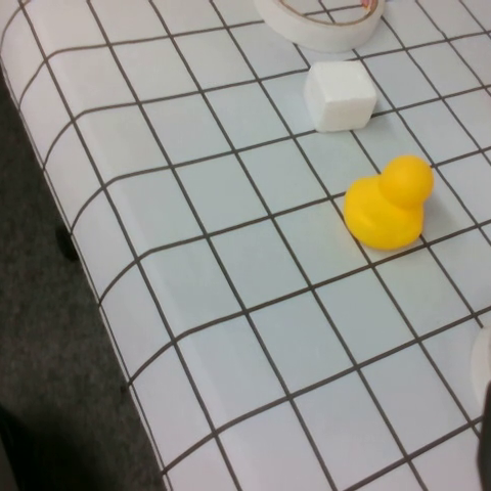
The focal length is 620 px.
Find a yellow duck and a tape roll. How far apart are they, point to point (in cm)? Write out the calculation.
Yellow duck: pixel (383, 207), depth: about 35.4 cm
Tape roll: pixel (317, 35), depth: about 45.0 cm
Offset across the image: about 13.5 cm
Depth offset = 45.0 - 35.4 = 9.6 cm
Distance = sqrt(offset across the image^2 + depth offset^2) = sqrt(13.5^2 + 9.6^2) = 16.6 cm
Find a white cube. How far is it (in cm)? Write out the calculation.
Pixel: (340, 91)
Opposite edges: (305, 96), (375, 96)
Size in pixels = 375 - 305 = 70 px
Real size: about 4.7 cm
Distance = focal length * real size / size in pixels = 620 * 4.7 / 70 = 41.6 cm
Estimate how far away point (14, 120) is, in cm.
113.7
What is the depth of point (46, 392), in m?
0.913
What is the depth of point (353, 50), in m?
0.467
